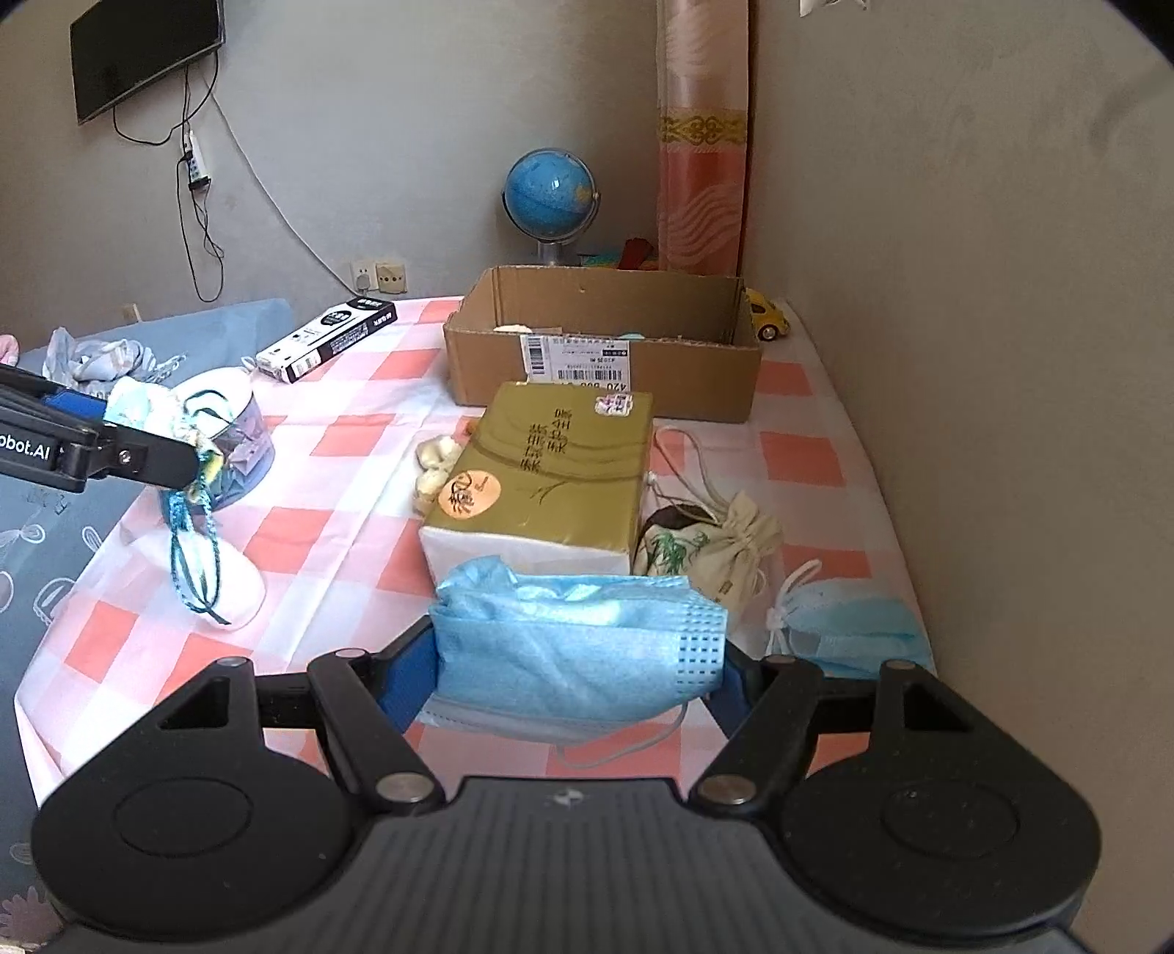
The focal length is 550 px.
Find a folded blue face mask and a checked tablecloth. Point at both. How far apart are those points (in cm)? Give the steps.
Folded blue face mask: at (580, 638), depth ≈ 11.7 cm
Checked tablecloth: at (351, 528), depth ≈ 32.4 cm
Difference in the image plane ≈ 14.1 cm
Depth difference = 32.4 - 11.7 = 20.7 cm
Distance = √(difference in the image plane² + depth difference²) = √(14.1² + 20.7²) = 25.0 cm
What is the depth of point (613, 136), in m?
1.076
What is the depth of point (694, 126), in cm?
71.4
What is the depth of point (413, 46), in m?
0.934
